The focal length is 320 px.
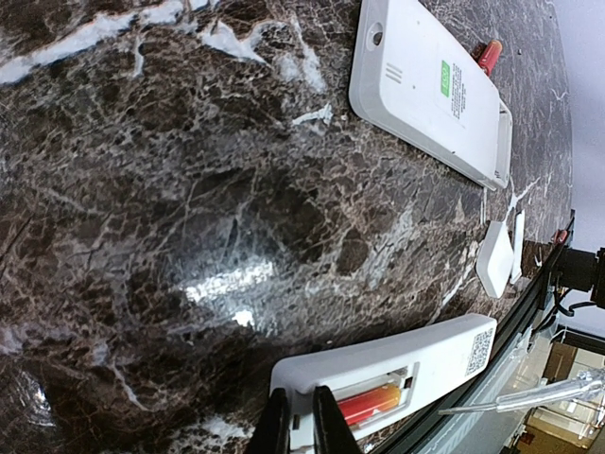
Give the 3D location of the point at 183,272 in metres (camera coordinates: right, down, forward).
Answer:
(-0.030, 0.012, 0.083)

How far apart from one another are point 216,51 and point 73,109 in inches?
1.61

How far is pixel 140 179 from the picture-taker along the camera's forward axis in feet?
0.239

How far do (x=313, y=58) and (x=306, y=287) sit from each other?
7.6 cm

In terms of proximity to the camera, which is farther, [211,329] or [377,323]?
[377,323]

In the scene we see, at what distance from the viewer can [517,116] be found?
21.2 cm

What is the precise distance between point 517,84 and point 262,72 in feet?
0.809

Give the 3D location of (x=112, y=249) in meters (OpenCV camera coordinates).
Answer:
(-0.045, 0.005, 0.071)

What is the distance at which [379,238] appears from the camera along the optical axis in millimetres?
126

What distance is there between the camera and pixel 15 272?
0.057 meters

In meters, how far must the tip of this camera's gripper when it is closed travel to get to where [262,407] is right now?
0.021

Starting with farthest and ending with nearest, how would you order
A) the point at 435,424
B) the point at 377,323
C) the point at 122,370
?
the point at 435,424
the point at 377,323
the point at 122,370

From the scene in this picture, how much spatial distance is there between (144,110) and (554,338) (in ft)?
2.796

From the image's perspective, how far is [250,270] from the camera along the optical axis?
0.094 m

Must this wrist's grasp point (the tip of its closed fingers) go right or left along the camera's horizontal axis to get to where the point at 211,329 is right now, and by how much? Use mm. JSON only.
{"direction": "left", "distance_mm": 27}

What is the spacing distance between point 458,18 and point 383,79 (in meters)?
0.118

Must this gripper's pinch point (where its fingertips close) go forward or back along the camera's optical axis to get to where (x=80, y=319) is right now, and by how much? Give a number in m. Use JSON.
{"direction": "back", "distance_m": 0.025}

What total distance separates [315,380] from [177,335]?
0.044 m

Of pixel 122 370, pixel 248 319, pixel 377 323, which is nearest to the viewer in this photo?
pixel 122 370

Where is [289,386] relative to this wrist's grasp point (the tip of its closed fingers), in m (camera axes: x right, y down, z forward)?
(-0.004, -0.004, 0.002)

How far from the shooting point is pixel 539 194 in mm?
275

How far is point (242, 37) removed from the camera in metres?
0.081

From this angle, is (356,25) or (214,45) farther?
(356,25)

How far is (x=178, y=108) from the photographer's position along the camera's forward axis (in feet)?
0.247

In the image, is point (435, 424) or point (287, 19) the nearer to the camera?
point (287, 19)

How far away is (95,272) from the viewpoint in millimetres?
69

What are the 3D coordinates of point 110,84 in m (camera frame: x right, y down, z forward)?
(-0.044, -0.034, 0.064)
